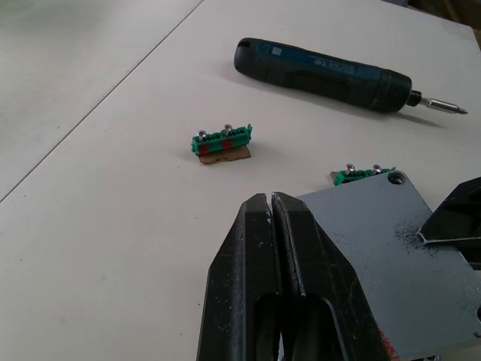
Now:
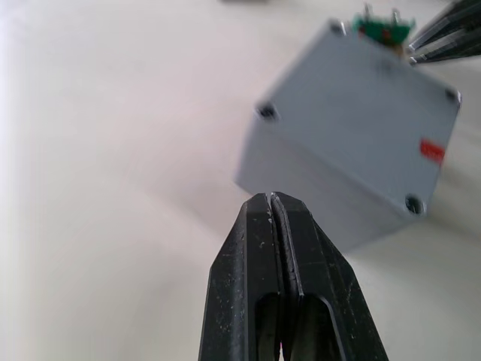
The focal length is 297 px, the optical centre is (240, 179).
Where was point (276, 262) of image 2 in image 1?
on the gripper
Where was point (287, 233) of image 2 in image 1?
on the gripper
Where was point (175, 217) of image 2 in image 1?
out of view
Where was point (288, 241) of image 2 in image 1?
on the gripper
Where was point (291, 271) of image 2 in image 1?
on the gripper
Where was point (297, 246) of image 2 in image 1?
on the gripper
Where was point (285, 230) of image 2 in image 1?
on the gripper
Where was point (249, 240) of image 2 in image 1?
on the gripper
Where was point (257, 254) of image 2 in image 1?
on the gripper
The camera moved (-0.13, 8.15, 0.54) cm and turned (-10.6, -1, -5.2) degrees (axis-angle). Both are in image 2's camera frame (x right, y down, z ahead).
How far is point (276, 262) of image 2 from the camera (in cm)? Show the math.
In image 1: it moves with the camera, so can't triangulate
Estimated depth: about 6.2 cm
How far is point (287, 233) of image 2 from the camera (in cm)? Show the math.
In image 1: it moves with the camera, so can't triangulate
Estimated depth: about 6.9 cm
